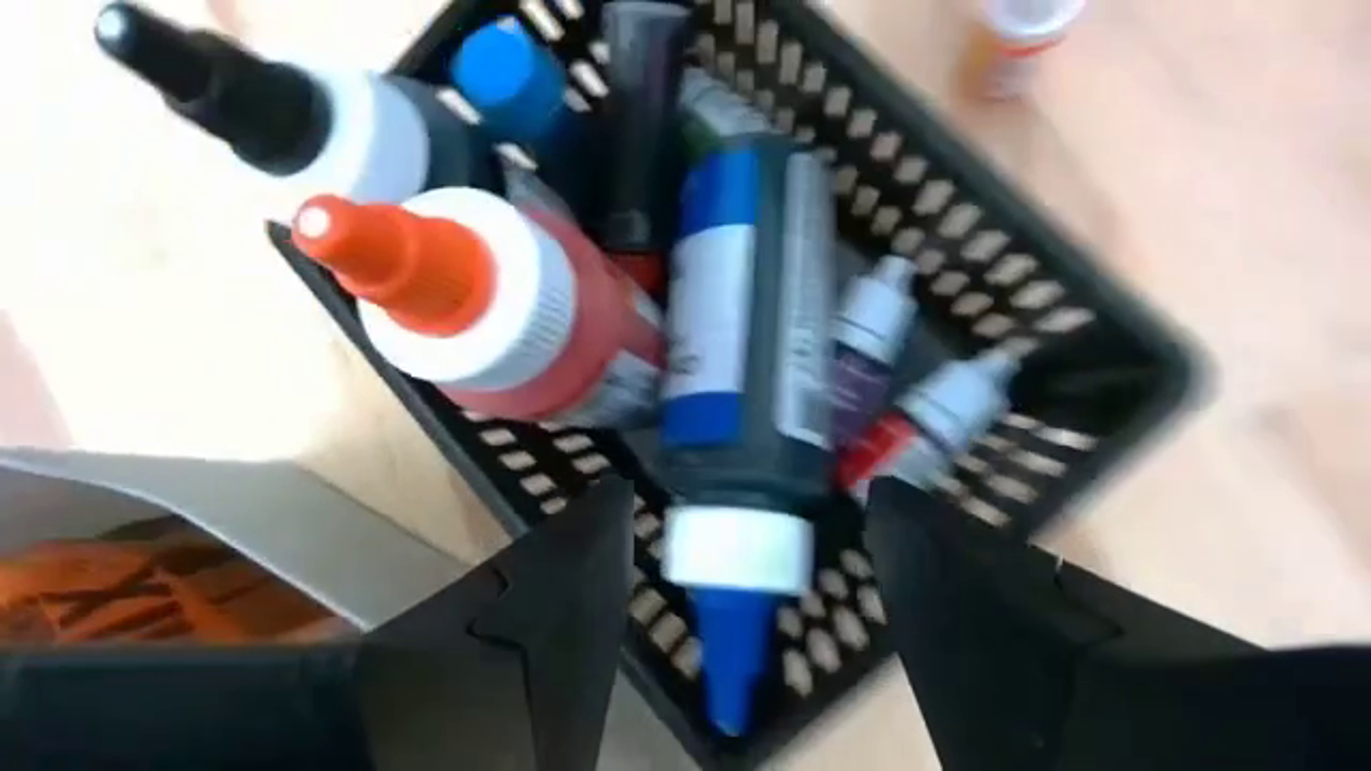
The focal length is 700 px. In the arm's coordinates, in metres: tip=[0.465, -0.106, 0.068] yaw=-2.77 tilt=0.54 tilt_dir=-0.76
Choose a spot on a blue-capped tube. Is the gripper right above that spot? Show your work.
Blue-capped tube: at (729, 407)
Where the gripper would land: (769, 508)
Offset right in the image ≈ -0.007 m
Offset up in the image ≈ 0.018 m
Image right, in the arm's axes = (cos(yaw), sin(yaw)) = (cos(-2.77), sin(-2.77)) = (-0.932, -0.363)
Image up, in the arm's axes = (-sin(yaw), cos(yaw)) = (0.363, -0.932)
Move = offset right * image right + offset up * image up = -0.007 * (-0.932, -0.363) + 0.018 * (0.363, -0.932) = (0.013, -0.014) m
Target = tip + move = (0.465, -0.106) + (0.013, -0.014) = (0.478, -0.120) m
Distance to move = sqrt(0.013^2 + (-0.014)^2) = 0.019 m
Lined up (within 0.02 m)? 0.019 < 0.02, so yes
